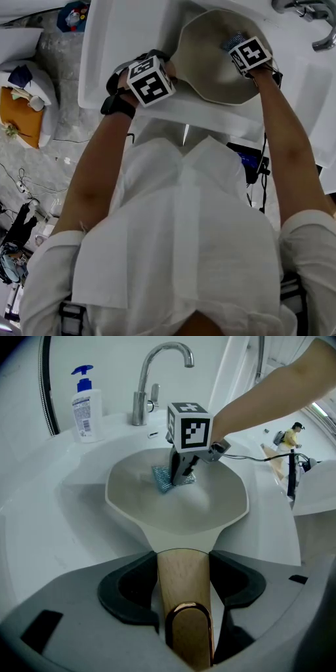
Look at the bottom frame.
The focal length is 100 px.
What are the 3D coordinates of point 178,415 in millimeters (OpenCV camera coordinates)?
(11, -129, 114)

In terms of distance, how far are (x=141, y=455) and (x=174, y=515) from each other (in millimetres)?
201

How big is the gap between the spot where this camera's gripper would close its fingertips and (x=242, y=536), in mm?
97

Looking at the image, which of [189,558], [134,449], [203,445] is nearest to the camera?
[189,558]

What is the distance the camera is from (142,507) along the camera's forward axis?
23.1cm

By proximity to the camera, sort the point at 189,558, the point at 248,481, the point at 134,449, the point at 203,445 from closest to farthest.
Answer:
the point at 189,558, the point at 203,445, the point at 248,481, the point at 134,449

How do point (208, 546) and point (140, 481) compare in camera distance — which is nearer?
point (208, 546)

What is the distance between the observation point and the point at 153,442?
30.0cm

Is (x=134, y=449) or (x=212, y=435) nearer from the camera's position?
(x=212, y=435)

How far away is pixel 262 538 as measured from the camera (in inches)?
4.56

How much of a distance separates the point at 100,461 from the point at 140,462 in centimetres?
11.1

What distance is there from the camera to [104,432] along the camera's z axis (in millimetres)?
221

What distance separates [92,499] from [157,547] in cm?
18.2

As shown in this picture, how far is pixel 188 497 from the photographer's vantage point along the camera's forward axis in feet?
0.885

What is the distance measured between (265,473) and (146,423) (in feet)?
1.357

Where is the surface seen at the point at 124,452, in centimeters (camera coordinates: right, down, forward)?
(-11.8, -13.5, 24.0)

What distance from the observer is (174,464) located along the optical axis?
265mm

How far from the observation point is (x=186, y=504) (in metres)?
0.253

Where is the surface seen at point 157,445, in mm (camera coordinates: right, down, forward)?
(-39, -200, 316)

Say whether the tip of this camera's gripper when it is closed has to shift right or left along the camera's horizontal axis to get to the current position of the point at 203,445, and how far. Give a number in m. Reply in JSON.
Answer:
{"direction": "right", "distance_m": 0.040}

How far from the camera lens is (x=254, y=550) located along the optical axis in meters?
0.110

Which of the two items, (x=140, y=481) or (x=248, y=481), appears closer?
(x=248, y=481)

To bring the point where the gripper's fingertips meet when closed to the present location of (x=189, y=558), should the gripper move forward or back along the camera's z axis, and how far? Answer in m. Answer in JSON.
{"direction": "back", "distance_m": 0.024}

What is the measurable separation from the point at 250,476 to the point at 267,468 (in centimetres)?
11.2

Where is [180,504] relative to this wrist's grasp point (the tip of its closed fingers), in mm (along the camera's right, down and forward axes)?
(11, -52, 145)

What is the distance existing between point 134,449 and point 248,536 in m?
0.336

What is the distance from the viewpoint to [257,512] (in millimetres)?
144
